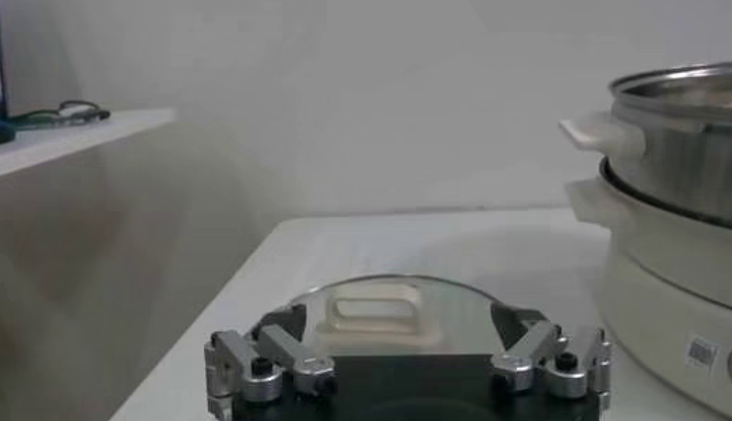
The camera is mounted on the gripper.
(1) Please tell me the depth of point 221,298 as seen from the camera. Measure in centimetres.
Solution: 56.2 cm or so.
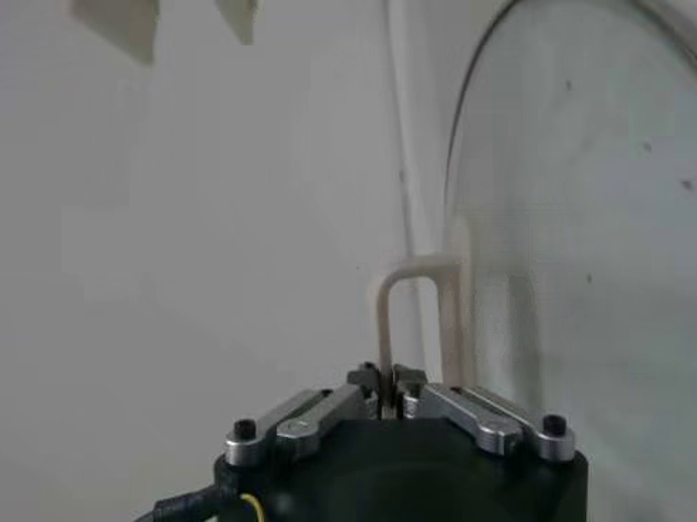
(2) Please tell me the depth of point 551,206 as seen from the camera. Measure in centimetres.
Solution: 18.8 cm or so.
